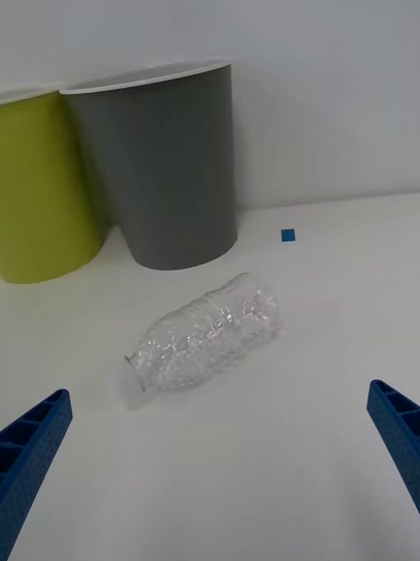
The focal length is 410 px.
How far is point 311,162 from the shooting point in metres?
0.627

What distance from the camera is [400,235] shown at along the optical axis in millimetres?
527

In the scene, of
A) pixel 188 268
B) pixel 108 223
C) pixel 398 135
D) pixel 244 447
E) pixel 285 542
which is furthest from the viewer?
pixel 108 223

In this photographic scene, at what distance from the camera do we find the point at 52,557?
25.3 cm

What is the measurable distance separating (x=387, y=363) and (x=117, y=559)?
25.2 centimetres

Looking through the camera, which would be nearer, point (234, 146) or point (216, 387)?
point (216, 387)

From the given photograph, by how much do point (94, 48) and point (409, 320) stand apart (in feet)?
1.760

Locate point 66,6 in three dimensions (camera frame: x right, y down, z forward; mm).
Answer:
(-191, -364, 539)

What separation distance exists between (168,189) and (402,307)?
0.929 ft

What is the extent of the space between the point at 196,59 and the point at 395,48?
0.884 ft

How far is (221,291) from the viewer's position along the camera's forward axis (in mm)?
377

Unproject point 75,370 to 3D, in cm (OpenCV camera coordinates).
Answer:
(-13.1, 8.8, 39.8)

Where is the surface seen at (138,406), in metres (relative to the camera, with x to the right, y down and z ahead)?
(-0.061, 0.108, 0.347)

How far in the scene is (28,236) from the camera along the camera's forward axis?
52.9 centimetres

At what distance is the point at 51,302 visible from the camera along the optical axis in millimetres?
516

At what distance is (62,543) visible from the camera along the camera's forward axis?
259 millimetres

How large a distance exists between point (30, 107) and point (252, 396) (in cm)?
39.9

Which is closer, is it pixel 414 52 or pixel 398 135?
pixel 414 52

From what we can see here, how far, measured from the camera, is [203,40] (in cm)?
54.9

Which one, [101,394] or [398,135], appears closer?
[101,394]

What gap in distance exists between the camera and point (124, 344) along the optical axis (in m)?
0.422

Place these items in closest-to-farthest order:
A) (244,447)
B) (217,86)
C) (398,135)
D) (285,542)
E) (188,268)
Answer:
(285,542) < (244,447) < (217,86) < (188,268) < (398,135)

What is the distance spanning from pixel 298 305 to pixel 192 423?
0.177 m
